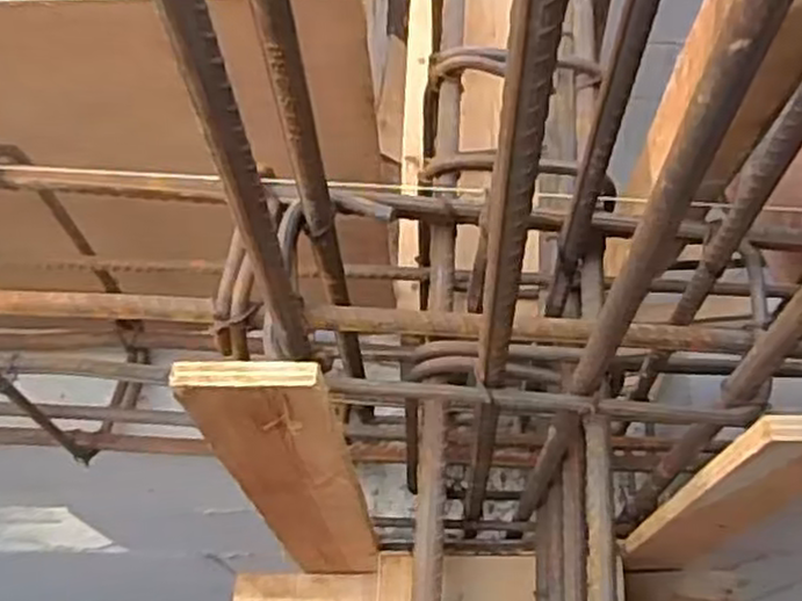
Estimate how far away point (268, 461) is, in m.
0.513
